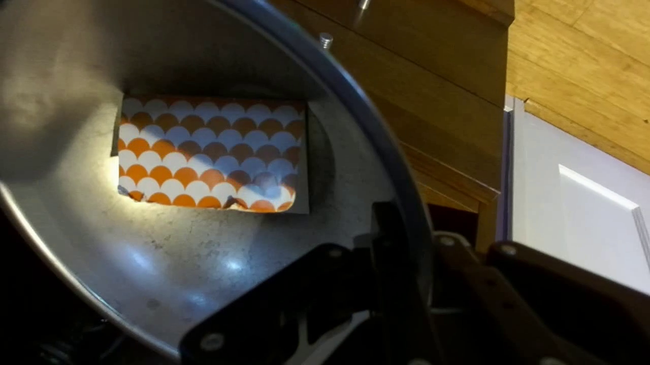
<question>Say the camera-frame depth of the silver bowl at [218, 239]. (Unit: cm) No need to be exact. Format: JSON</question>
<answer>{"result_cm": 20}</answer>
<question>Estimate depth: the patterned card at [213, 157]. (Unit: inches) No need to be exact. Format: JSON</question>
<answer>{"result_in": 7}</answer>
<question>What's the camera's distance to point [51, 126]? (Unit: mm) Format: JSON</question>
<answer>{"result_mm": 169}</answer>
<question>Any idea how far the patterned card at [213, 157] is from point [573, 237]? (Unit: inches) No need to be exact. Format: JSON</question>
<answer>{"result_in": 44}</answer>
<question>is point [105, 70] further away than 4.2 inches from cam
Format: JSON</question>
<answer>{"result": true}</answer>
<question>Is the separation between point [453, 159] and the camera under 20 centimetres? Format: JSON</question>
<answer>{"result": false}</answer>
